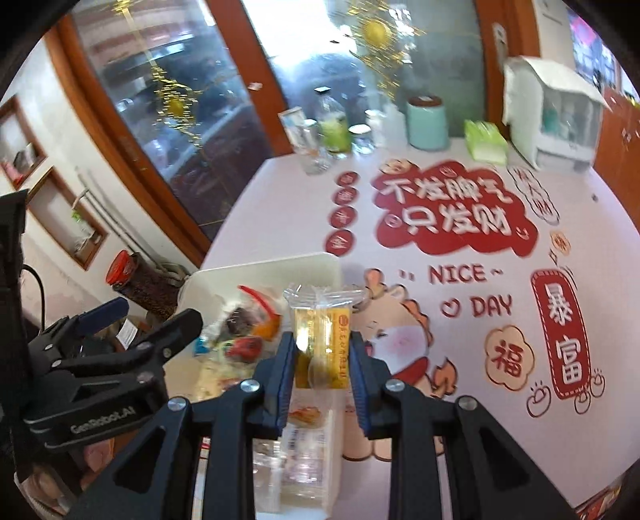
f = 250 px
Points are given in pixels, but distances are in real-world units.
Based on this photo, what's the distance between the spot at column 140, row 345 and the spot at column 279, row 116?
69.0 centimeters
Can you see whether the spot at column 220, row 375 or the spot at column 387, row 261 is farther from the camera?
the spot at column 387, row 261
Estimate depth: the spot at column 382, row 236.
39.7 centimeters
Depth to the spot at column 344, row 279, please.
37.0 centimeters
